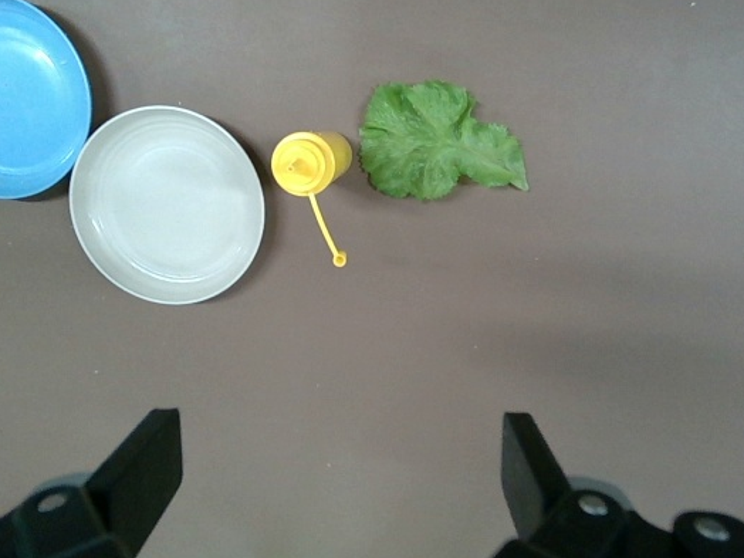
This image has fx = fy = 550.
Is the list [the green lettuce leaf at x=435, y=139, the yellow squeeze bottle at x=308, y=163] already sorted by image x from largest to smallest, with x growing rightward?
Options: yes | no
yes
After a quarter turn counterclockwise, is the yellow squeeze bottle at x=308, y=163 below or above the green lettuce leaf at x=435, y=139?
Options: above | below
below
